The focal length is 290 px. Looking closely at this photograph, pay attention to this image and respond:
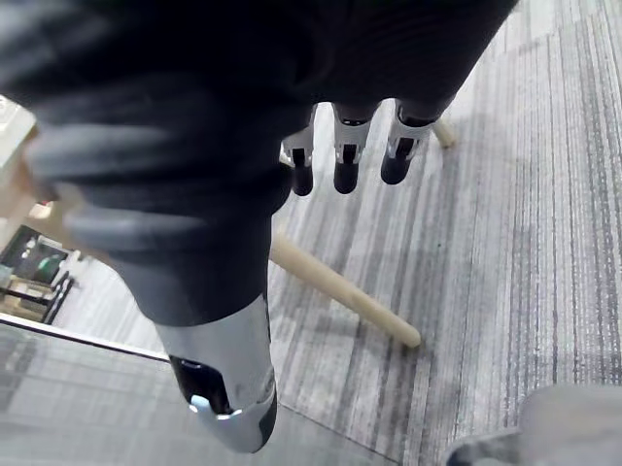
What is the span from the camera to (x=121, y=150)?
4.4cm

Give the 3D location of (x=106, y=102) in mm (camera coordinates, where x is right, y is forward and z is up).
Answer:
(-28, 41, 20)

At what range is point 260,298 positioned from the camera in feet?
0.206

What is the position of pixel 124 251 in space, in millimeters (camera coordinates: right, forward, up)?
(-29, 49, -1)

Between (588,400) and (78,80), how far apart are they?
0.377 meters

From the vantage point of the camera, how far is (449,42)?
0.204 ft

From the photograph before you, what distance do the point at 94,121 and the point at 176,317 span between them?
3.5 cm

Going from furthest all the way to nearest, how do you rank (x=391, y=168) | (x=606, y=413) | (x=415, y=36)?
(x=606, y=413)
(x=391, y=168)
(x=415, y=36)

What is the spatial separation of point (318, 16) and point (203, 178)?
3.2 centimetres

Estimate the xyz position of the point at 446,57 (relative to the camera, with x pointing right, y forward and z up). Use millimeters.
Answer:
(33, 66, 42)

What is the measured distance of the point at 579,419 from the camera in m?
0.240

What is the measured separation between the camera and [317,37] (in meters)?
0.050

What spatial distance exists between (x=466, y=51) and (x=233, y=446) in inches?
4.31

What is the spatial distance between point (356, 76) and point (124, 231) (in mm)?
57

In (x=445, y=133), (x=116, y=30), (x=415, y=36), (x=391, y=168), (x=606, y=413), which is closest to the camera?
(x=116, y=30)

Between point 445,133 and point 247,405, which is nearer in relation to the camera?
point 247,405

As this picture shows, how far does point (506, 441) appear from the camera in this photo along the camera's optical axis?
10.93 inches

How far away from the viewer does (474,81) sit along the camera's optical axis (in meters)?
0.517

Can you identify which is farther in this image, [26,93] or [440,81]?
[440,81]

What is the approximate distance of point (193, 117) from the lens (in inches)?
1.64

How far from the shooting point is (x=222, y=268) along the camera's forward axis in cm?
5.3

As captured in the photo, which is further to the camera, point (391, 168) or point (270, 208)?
point (391, 168)
